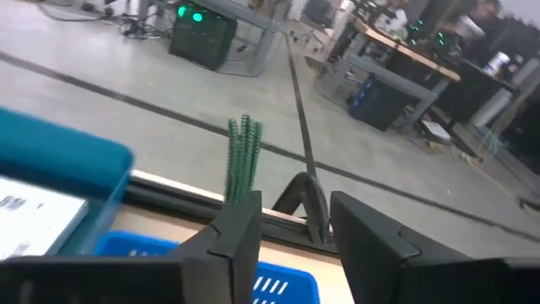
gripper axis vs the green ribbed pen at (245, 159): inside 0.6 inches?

no

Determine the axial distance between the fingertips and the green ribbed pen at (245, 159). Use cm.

6.6 centimetres

